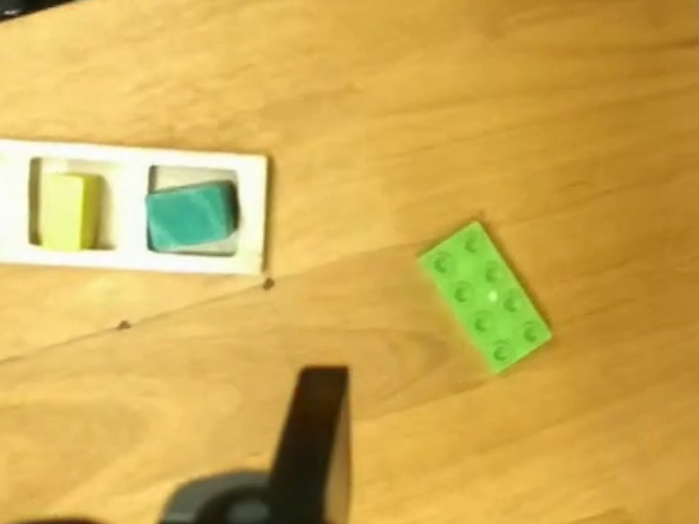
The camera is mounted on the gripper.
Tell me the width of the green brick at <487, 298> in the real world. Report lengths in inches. About 1.3in.
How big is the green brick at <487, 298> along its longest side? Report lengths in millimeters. About 65mm.
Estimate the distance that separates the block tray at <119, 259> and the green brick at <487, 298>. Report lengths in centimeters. About 16.3cm.
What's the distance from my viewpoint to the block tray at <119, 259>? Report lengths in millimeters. About 475mm.
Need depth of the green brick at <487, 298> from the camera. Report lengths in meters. About 0.482m.
